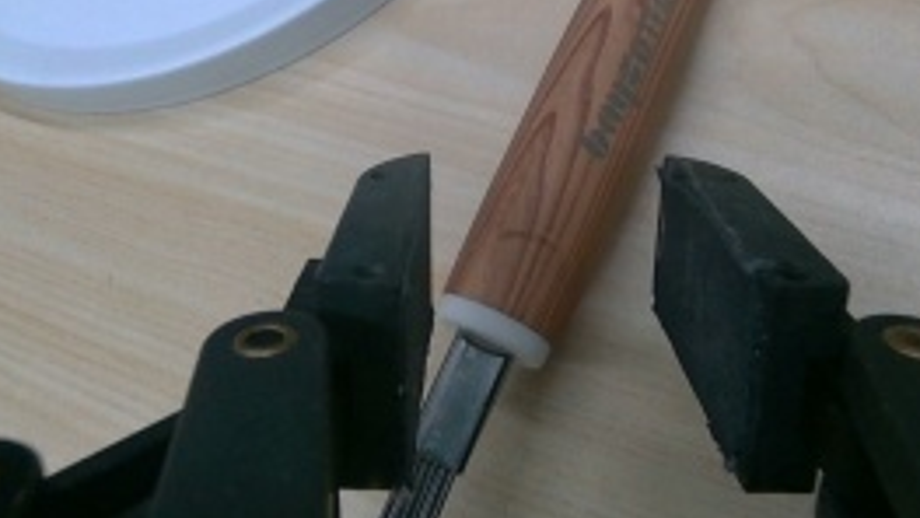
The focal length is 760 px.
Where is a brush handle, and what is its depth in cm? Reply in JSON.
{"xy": [568, 173], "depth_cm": 13.0}
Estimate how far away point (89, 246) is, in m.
0.18
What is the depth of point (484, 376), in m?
0.12
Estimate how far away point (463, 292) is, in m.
0.12
